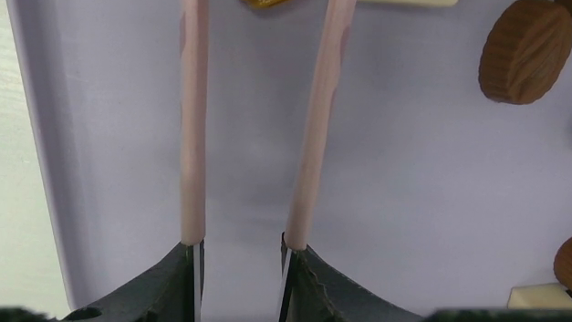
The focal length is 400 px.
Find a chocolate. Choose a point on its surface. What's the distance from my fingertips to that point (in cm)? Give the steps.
Where the fingertips would meet: at (241, 238), depth ≈ 15.0 cm
Chocolate: at (528, 44), depth ≈ 13.3 cm
Forward = object depth - fingertip depth = 13.3 - 15.0 = -1.7 cm
Right of the fingertips ≈ 9.8 cm
Down from the fingertips ≈ -6.8 cm
Total distance = √(forward² + right² + down²) = √((-1.7)² + 9.8² + (-6.8)²) = 12.0 cm
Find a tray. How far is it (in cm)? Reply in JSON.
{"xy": [466, 178], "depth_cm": 17.3}
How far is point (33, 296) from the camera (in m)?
0.183
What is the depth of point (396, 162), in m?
0.165
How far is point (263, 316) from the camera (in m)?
0.202
